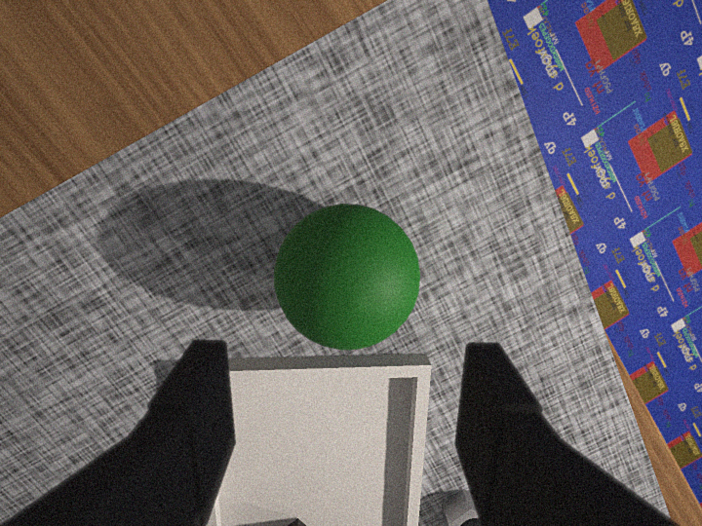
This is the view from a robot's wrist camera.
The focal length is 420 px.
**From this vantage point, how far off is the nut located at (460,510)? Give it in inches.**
roughly 9 inches

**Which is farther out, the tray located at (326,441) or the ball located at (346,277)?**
the tray

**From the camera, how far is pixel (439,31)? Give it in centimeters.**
roughly 17 centimeters

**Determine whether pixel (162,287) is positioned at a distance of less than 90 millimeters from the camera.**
no

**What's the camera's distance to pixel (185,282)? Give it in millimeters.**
roughly 191 millimeters

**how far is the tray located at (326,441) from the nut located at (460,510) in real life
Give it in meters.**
roughly 0.08 meters

